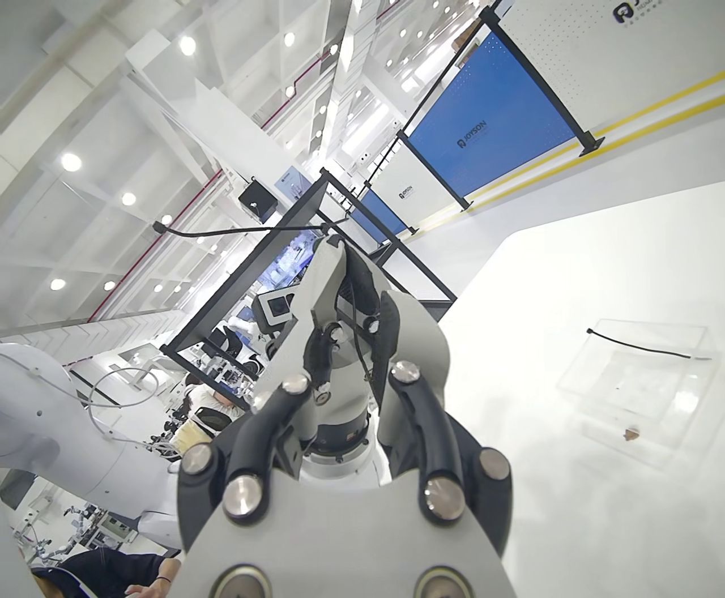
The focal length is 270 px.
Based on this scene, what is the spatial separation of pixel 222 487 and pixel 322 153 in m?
5.743

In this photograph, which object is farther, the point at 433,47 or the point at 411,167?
the point at 433,47

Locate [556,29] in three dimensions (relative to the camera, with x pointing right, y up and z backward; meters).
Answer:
(1.181, 1.535, -1.365)

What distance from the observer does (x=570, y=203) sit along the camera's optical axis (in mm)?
1552

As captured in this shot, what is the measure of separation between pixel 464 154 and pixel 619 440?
3.073 metres

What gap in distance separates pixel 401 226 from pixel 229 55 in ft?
9.771

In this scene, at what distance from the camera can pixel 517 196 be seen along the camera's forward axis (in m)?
2.193

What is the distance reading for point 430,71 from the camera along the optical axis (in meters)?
3.809

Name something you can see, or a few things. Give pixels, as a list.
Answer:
- loose zip tie [635, 346]

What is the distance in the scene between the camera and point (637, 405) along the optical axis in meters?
0.232

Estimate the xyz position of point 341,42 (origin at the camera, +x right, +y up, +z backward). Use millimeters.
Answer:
(-140, 3461, -3525)

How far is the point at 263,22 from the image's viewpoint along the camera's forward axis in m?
2.579

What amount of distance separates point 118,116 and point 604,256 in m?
3.577

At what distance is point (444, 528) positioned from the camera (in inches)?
2.09

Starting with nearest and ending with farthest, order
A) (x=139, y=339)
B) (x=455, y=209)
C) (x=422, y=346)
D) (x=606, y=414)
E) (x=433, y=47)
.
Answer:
1. (x=422, y=346)
2. (x=606, y=414)
3. (x=455, y=209)
4. (x=433, y=47)
5. (x=139, y=339)

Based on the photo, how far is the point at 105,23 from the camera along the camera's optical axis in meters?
1.599

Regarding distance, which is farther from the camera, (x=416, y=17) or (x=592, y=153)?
(x=416, y=17)

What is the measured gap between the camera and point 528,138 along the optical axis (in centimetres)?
217.5
